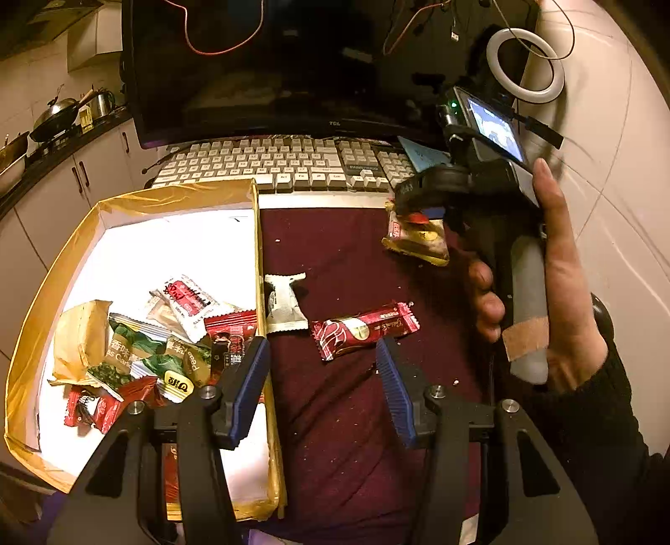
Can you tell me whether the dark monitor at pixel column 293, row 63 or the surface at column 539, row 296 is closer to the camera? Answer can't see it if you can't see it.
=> the surface at column 539, row 296
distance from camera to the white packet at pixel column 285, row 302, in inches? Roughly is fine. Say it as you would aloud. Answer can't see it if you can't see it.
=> seven inches
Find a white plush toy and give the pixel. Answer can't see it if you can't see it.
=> can't see it
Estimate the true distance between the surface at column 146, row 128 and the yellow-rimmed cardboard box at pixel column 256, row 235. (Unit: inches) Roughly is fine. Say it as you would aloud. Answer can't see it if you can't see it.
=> fourteen inches
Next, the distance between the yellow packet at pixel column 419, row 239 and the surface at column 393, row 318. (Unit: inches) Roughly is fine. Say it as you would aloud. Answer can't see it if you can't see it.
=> four inches
